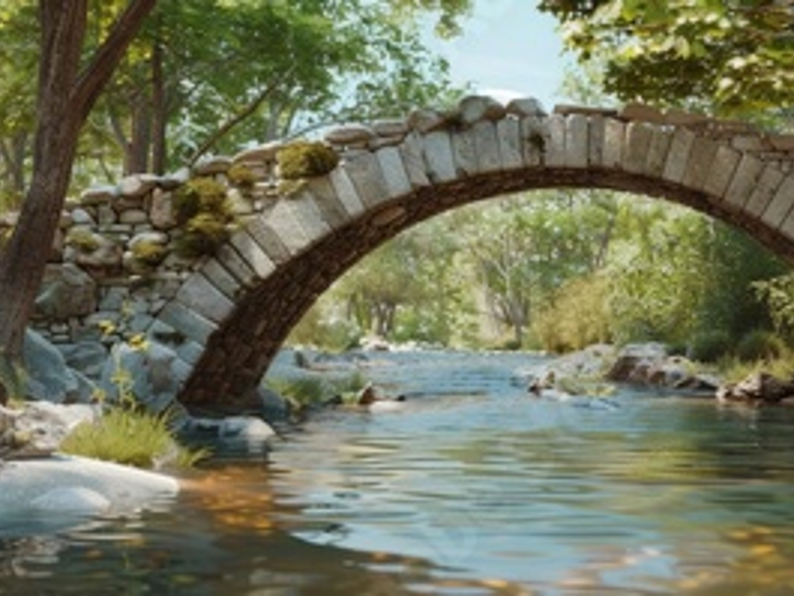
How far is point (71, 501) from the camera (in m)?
5.910
